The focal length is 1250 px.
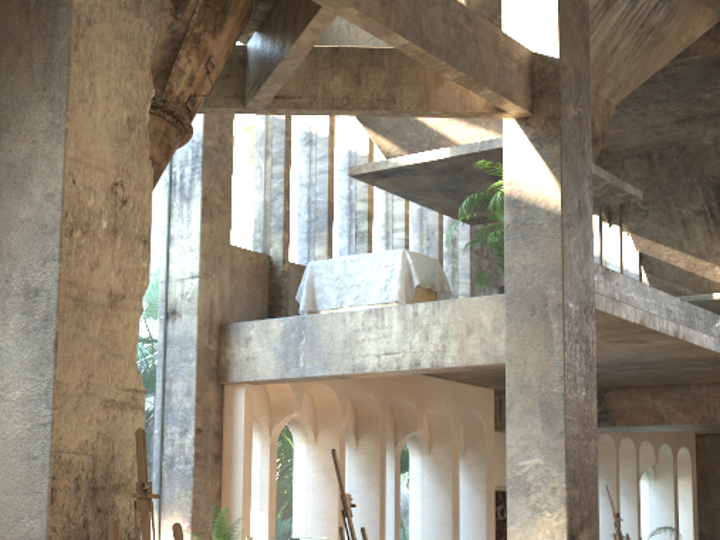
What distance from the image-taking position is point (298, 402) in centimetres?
1544

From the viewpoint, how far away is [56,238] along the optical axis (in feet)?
19.4

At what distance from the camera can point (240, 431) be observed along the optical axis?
14.5 meters

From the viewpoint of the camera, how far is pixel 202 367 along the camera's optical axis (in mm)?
14479

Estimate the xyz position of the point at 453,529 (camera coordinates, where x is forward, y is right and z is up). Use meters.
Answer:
(18.25, 1.36, -3.79)

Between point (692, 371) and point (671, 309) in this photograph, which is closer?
point (671, 309)

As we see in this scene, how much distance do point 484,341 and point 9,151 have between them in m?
7.35

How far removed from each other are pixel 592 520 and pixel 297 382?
15.3 ft

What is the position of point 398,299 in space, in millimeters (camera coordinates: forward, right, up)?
(14060, 421, -332)

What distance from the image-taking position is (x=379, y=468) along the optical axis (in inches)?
662

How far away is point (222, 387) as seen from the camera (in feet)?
48.4

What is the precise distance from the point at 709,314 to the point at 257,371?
585 centimetres

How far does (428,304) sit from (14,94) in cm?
749

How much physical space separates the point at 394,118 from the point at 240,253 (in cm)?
269

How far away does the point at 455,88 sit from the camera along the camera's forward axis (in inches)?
490

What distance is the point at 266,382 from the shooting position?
47.7 feet

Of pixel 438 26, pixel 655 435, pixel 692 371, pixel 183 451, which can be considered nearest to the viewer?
pixel 438 26

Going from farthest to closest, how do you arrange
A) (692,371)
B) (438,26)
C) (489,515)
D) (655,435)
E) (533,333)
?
(655,435) > (489,515) > (692,371) > (533,333) > (438,26)

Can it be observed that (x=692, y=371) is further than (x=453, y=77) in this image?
Yes

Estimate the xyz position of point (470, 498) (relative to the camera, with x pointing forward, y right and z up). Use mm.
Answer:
(19296, 1698, -3520)

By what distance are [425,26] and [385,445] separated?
298 inches

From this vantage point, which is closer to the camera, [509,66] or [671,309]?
[509,66]

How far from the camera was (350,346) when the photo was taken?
1372 cm
